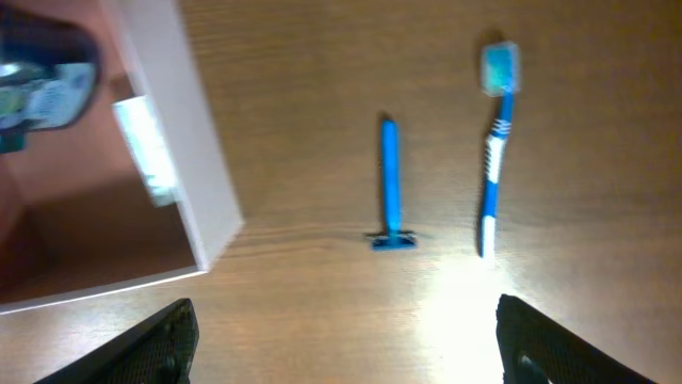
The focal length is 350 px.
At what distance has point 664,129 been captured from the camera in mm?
289

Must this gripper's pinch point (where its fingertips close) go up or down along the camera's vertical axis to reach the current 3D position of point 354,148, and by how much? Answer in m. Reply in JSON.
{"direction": "up", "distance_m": 0.071}

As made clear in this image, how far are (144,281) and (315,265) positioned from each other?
14.5 centimetres

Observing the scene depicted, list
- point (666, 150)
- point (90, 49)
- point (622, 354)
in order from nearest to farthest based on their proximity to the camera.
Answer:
point (90, 49)
point (666, 150)
point (622, 354)

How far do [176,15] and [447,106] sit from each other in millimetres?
227

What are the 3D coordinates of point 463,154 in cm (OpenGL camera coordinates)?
(10.8, 3.1, -29.7)

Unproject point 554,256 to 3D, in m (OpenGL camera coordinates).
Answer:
(0.203, -0.062, -0.321)

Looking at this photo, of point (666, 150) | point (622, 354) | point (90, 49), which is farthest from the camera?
point (622, 354)

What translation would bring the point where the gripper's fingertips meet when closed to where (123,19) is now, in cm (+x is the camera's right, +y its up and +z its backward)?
(-11.9, 13.0, -9.6)

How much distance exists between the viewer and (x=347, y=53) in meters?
0.277

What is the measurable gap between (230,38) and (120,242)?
21.1 cm

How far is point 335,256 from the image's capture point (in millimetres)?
324

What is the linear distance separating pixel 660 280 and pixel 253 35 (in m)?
0.432

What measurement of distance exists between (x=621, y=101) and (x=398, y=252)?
225mm

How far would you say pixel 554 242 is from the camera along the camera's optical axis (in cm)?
31.8

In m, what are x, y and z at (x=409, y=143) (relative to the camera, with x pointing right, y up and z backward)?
(0.061, 0.040, -0.295)

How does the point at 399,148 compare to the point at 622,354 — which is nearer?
the point at 399,148

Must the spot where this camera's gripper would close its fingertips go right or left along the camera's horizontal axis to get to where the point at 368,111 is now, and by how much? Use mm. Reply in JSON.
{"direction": "right", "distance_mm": 25}

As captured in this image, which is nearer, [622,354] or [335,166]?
[335,166]

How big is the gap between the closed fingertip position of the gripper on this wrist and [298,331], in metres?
0.275

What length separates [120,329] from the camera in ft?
1.147

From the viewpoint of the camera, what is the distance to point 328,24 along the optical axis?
0.892 feet

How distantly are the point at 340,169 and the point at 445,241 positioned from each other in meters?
0.119

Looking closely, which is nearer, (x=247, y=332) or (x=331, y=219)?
(x=331, y=219)

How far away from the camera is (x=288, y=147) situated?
0.979 ft

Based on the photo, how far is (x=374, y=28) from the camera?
0.272 m

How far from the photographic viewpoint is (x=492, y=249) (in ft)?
1.022
